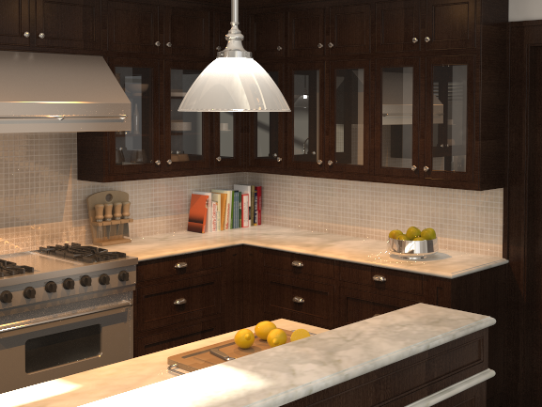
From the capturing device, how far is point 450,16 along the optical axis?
476cm

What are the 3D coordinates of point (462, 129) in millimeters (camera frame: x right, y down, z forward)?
(1120, -432, 4769)

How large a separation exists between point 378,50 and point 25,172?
231cm

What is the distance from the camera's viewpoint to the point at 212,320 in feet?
18.4

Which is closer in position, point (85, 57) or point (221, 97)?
point (221, 97)

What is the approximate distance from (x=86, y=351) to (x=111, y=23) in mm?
1990

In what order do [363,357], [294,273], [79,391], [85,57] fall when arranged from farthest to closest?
1. [294,273]
2. [85,57]
3. [79,391]
4. [363,357]

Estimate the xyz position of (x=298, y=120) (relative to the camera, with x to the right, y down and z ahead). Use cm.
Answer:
(19, -57, 571)

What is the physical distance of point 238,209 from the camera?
6.26 m

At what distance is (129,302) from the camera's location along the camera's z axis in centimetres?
507

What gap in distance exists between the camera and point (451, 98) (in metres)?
4.81

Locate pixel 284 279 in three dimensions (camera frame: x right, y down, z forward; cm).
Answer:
(9, 49, 549)

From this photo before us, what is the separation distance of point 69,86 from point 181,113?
39.7 inches

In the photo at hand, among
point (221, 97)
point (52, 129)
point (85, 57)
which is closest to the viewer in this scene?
point (221, 97)

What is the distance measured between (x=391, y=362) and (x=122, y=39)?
136 inches

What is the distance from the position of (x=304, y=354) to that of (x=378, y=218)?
326 cm

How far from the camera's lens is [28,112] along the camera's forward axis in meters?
4.56

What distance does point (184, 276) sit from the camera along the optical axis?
17.8ft

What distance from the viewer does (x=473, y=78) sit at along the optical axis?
15.3 ft

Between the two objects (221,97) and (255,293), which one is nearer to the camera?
(221,97)

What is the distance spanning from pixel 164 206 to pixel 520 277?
8.33ft

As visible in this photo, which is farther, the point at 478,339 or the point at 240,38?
the point at 478,339

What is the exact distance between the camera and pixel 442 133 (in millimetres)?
4868
